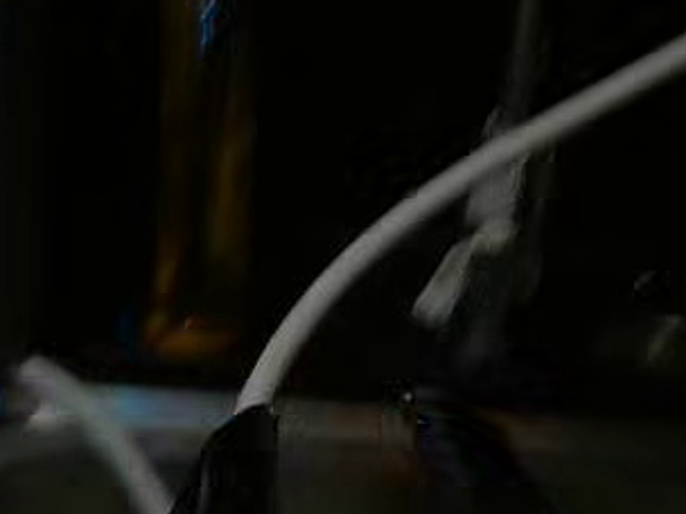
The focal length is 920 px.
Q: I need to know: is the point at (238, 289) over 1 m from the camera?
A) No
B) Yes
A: A
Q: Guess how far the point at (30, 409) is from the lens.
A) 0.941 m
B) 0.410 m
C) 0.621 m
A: B
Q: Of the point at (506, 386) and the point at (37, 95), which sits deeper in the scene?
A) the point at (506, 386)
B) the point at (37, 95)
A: A
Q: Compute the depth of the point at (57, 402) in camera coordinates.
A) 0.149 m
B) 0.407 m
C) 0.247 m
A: B
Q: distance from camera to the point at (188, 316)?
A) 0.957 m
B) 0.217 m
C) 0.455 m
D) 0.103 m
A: C
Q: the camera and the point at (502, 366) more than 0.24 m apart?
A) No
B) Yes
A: B
